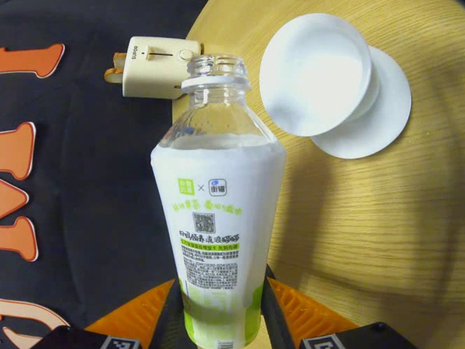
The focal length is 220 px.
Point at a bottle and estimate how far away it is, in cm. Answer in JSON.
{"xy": [220, 155], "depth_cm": 7.9}
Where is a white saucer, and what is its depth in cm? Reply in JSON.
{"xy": [366, 134], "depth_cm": 12.0}
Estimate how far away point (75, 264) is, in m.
0.473
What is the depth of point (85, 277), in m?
0.482
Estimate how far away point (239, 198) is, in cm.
8.5
